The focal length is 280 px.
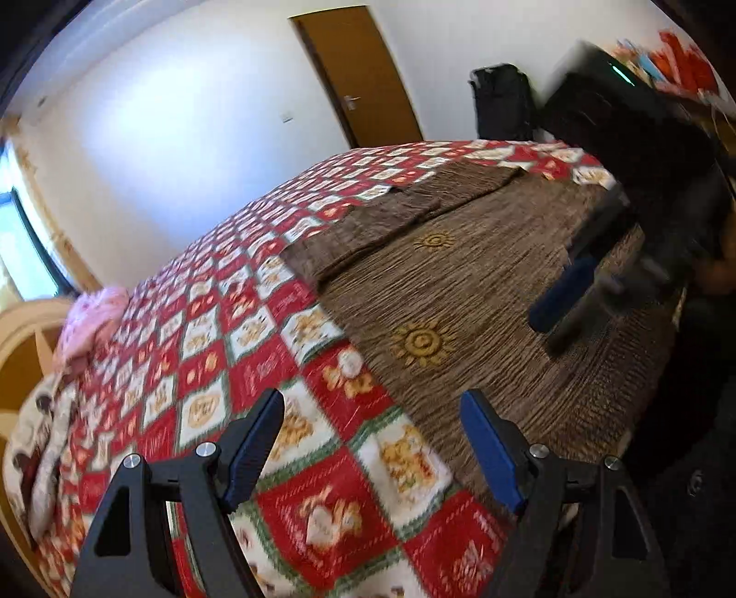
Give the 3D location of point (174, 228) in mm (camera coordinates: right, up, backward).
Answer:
(-1266, 581, -1429)

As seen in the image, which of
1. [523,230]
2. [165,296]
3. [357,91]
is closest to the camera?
[523,230]

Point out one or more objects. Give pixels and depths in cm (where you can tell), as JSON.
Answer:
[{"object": "window", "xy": [23, 239]}, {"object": "red-and-white checked bedspread", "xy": [258, 322], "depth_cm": 36.2}, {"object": "brown wooden door", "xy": [363, 74]}, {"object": "light switch", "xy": [287, 118], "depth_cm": 149.5}]

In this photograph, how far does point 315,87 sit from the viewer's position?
4.748 ft

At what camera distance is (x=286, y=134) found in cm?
154.5

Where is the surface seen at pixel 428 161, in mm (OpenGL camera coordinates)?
(144, 401, -631)

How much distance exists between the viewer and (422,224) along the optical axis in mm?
389

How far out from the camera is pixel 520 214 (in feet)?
1.076

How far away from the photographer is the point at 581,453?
12.4cm

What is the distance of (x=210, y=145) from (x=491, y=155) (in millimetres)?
1699

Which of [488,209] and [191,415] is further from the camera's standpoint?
[488,209]

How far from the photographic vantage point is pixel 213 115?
48.78 inches

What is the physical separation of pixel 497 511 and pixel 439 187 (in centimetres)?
49.2

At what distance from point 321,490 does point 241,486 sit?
12.1 centimetres

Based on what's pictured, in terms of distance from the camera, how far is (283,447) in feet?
0.667

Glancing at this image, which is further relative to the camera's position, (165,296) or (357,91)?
(357,91)

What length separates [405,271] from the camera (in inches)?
12.57

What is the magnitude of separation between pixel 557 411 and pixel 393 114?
2300 millimetres
